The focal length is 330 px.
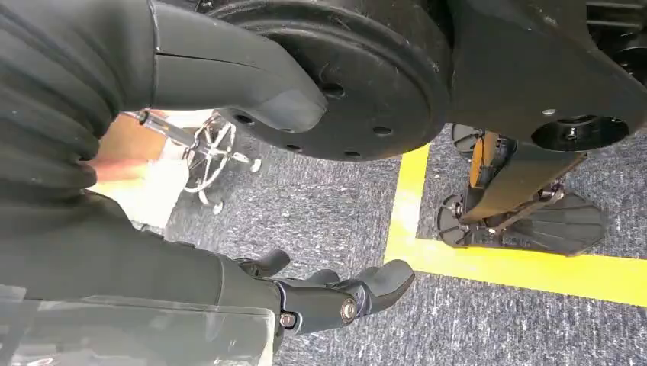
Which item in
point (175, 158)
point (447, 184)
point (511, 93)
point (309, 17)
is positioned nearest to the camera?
point (309, 17)

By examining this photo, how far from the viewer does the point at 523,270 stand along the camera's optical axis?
0.545 metres

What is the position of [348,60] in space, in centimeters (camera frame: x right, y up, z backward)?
(0.8, 4.2, -11.0)

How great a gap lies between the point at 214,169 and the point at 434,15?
1.271 metres

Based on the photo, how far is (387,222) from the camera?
2.473 feet

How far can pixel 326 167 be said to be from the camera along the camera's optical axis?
3.159 ft

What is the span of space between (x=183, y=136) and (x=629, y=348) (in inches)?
50.35

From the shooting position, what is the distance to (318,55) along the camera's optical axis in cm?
11.0

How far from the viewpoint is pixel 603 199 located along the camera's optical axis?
19.93 inches

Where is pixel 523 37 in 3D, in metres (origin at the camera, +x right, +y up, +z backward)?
(0.085, 0.064, -0.140)

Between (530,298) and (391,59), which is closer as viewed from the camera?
(391,59)

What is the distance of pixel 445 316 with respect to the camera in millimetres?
600

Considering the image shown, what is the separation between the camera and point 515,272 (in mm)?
551

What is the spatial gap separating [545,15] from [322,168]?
2.767 feet

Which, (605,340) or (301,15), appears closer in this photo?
(301,15)

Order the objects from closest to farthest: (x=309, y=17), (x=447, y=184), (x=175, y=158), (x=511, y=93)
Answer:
(x=309, y=17), (x=511, y=93), (x=447, y=184), (x=175, y=158)

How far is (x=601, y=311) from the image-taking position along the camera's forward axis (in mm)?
463

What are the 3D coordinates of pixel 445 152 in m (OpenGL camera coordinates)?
(0.265, 0.071, -0.722)

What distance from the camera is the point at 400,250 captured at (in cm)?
71.1

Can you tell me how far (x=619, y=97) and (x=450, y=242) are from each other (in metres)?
0.481

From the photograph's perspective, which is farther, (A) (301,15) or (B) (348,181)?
(B) (348,181)

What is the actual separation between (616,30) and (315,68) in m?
0.170

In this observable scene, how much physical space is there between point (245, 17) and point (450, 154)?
67.4cm
